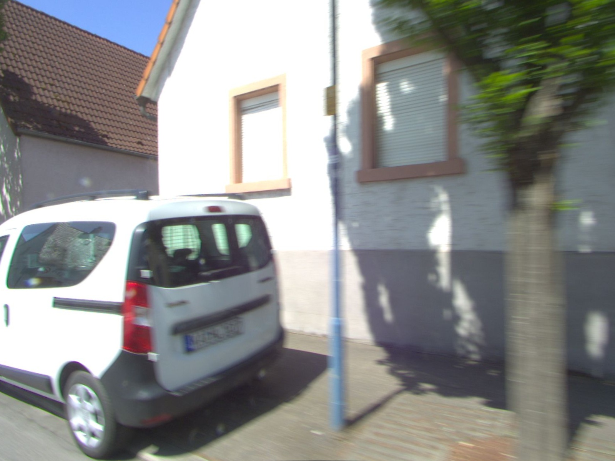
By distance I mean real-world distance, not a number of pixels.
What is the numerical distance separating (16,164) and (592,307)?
13.0 meters

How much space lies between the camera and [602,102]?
1.90 metres

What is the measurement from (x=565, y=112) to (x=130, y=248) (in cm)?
266

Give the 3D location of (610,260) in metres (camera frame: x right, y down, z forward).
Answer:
(2.80, 0.27, 3.39)

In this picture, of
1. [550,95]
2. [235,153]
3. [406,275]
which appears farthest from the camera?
[235,153]

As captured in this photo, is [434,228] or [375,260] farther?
[375,260]

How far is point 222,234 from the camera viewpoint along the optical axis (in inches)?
117

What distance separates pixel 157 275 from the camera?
253 cm

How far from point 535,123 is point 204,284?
2.33 meters

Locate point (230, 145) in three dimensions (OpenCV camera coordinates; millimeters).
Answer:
(-1222, -1302, 6043)

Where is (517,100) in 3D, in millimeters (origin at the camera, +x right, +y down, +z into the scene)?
(1094, -651, 1941)

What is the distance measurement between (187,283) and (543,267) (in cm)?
219

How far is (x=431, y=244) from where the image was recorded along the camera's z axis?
4355 millimetres

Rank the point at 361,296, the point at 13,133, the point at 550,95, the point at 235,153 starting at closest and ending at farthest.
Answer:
the point at 550,95 < the point at 361,296 < the point at 235,153 < the point at 13,133

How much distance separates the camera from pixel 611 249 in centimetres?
344

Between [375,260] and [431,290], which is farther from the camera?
[375,260]

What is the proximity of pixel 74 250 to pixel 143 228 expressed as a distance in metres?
0.75

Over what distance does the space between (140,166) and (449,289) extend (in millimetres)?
11927

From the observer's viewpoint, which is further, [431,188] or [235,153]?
[235,153]

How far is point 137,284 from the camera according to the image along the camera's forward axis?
243cm

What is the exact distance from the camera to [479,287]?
4.01 m

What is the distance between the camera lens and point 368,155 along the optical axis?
4741mm

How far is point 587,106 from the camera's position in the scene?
6.28 feet
